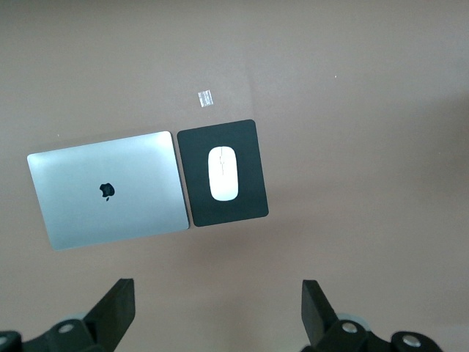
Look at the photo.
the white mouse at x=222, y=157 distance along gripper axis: 16.8 inches.
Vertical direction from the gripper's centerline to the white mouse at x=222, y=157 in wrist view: Up.
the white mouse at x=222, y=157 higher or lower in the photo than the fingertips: Higher.
